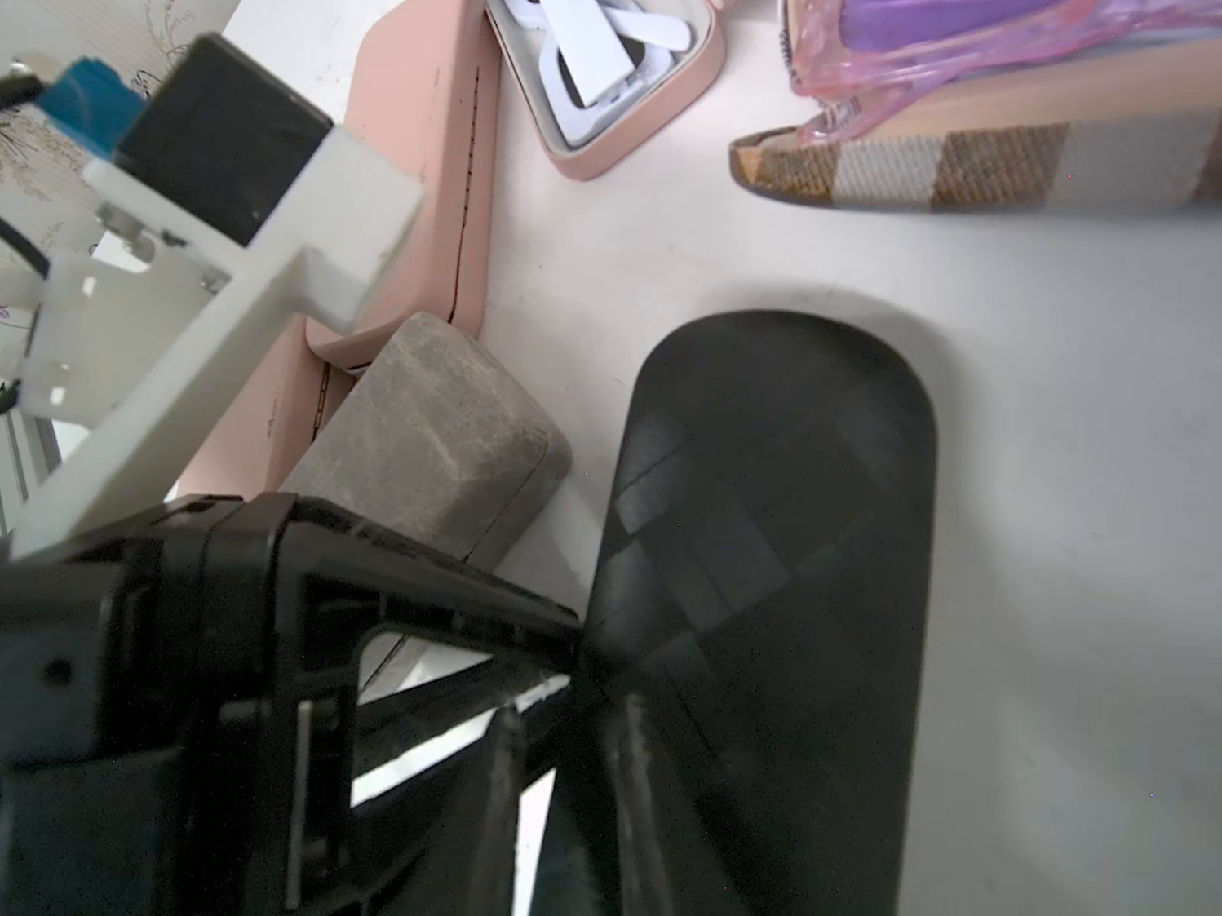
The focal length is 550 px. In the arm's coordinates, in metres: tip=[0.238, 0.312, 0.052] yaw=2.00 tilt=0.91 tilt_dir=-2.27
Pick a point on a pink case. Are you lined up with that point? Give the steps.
Pink case: pixel (427, 71)
Spot straight below the gripper: (602, 721)
Gap right in the picture ≈ -0.067 m
Gap up in the picture ≈ 0.202 m
Picture right, in the arm's axes = (cos(yaw), sin(yaw)) = (cos(2.00), sin(2.00)) = (-0.416, 0.909)
Picture up, in the arm's axes = (-sin(yaw), cos(yaw)) = (-0.909, -0.416)
Move = gap right * picture right + gap up * picture up = -0.067 * (-0.416, 0.909) + 0.202 * (-0.909, -0.416) = (-0.156, -0.145) m
Target = tip + move = (0.238, 0.312) + (-0.156, -0.145) = (0.082, 0.167) m
Length of the move = sqrt((-0.156)^2 + (-0.145)^2) = 0.213 m
Lined up (within 0.02 m)? 0.213 >= 0.02, so no
